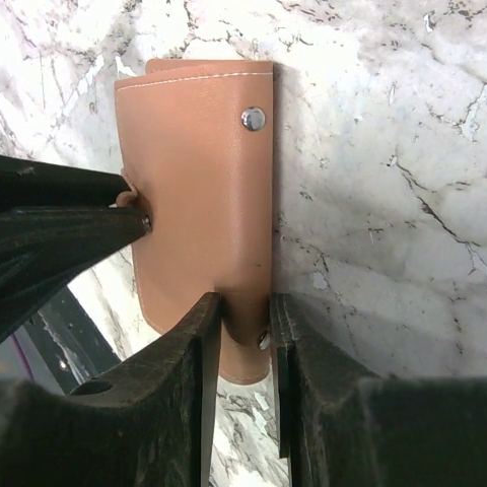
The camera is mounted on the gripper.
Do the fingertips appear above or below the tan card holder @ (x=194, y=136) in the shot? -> Below
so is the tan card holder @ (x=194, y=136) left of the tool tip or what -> Yes
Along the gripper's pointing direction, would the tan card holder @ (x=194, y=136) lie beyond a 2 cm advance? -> Yes
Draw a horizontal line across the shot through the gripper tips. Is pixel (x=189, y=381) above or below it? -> Below
